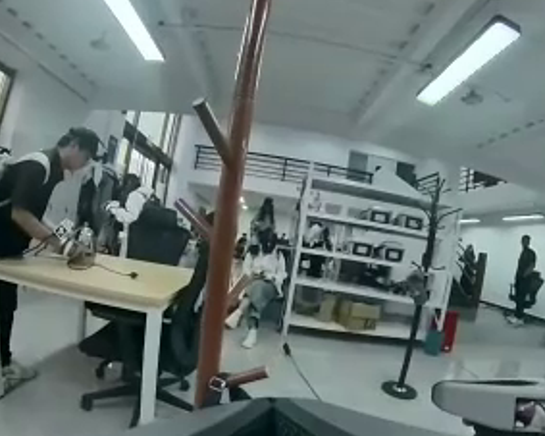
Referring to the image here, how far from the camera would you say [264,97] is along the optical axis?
378.3cm

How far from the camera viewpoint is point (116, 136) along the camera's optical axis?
473.7 centimetres

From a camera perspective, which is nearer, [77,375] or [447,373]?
[77,375]

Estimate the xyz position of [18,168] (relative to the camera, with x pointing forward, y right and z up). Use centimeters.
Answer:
(119.6, -126.8, 28.9)

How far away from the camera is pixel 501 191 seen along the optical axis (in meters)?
4.713

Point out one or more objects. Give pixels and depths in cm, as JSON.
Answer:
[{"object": "coat rack", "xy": [235, 159], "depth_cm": 39.3}]

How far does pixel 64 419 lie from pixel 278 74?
11.601 ft

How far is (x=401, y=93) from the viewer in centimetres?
304.1

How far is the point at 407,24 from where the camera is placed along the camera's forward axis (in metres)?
2.042

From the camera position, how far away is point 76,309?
2.549m

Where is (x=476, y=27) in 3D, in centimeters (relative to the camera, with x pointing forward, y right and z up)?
(181.7, 153.9, 150.1)

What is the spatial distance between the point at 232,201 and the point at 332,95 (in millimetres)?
3487

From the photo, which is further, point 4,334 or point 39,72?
point 39,72

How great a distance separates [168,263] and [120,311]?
40.27 inches

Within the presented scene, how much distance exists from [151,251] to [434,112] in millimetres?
3455

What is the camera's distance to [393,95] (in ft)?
10.229

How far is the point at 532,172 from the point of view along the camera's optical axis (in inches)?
148.98

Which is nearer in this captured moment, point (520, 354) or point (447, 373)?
point (447, 373)
